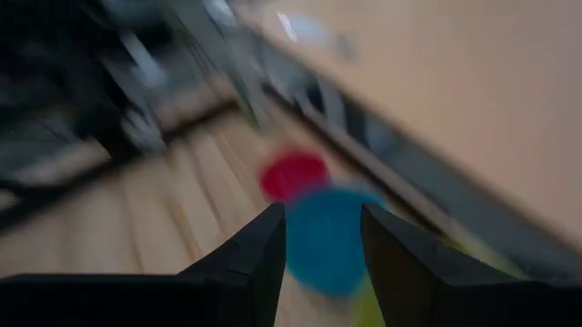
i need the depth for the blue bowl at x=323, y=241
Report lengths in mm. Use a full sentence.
Seen from the camera, the blue bowl at x=323, y=241 lies at a depth of 434 mm.

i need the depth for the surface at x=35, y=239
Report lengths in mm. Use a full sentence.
Seen from the camera, the surface at x=35, y=239 lies at a depth of 560 mm.

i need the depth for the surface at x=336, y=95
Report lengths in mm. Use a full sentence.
Seen from the camera, the surface at x=336, y=95 lies at a depth of 669 mm.

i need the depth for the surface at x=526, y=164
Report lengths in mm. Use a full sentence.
Seen from the camera, the surface at x=526, y=164 lies at a depth of 430 mm.

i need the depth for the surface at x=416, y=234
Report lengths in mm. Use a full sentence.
Seen from the camera, the surface at x=416, y=234 lies at a depth of 79 mm.

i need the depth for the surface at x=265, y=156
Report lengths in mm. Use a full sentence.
Seen from the camera, the surface at x=265, y=156 lies at a depth of 594 mm.

